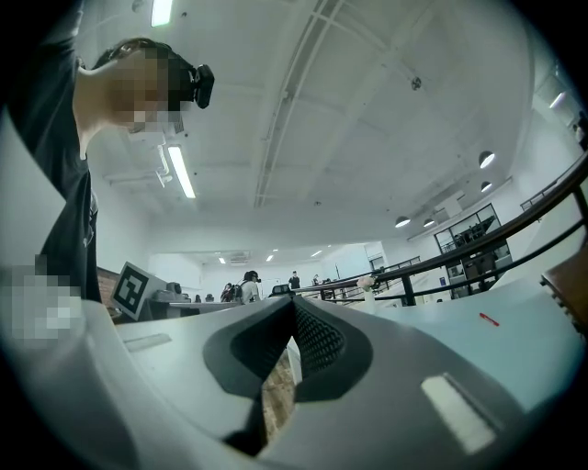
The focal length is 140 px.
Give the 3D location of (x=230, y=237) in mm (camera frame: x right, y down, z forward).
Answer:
(-1688, 183, 3502)

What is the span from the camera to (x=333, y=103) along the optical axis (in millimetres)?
1883

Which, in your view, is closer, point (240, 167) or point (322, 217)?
point (240, 167)

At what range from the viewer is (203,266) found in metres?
5.458

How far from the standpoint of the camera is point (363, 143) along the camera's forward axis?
8.842 feet

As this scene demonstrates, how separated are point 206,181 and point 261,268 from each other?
163.87 inches

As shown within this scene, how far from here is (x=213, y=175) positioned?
108.31 inches

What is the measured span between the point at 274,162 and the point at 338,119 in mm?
1553

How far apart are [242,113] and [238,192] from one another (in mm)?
1996

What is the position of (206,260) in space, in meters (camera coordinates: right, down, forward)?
(-3.855, 1.321, 5.477)

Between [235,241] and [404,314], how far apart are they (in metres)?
3.631

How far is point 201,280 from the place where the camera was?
5213mm

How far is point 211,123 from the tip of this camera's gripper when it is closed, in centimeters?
280.9

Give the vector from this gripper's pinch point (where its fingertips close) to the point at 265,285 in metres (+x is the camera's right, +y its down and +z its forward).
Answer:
(-1.206, 2.313, 5.496)

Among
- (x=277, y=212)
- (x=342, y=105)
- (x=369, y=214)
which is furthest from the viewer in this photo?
(x=369, y=214)

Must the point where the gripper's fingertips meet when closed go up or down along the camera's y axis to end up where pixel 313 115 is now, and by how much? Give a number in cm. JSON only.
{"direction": "up", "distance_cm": 214.2}

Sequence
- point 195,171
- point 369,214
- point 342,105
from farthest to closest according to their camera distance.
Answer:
point 369,214, point 195,171, point 342,105

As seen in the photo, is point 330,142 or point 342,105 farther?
point 330,142

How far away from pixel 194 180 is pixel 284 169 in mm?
2130

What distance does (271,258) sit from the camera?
5.814 meters

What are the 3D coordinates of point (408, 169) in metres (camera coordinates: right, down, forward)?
(3.665, -1.953, 3.473)

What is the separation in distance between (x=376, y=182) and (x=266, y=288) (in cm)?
578.7

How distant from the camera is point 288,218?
4.246m

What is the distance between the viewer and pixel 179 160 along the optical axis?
1603 millimetres

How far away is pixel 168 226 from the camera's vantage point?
3.007 m

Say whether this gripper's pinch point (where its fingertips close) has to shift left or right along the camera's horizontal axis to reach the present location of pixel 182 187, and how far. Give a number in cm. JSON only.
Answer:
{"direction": "left", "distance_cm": 203.7}

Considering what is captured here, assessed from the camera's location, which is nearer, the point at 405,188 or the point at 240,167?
the point at 240,167
